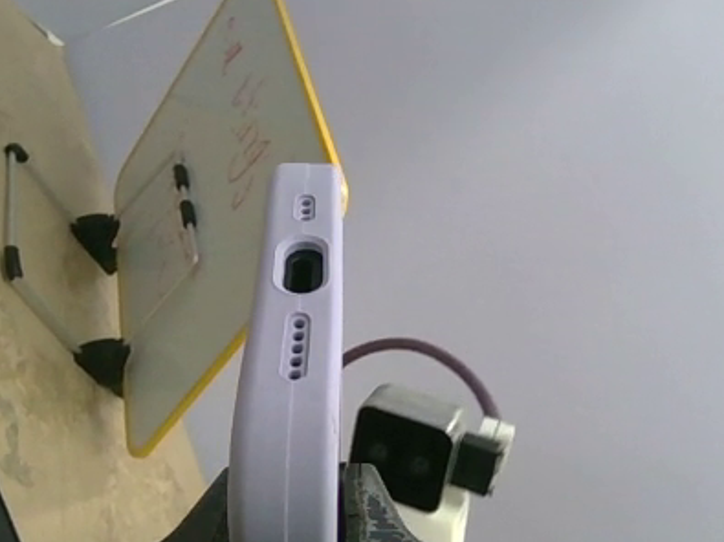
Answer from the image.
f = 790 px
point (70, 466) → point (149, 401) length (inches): 2.9
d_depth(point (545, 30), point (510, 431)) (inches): 21.7
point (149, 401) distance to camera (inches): 22.7
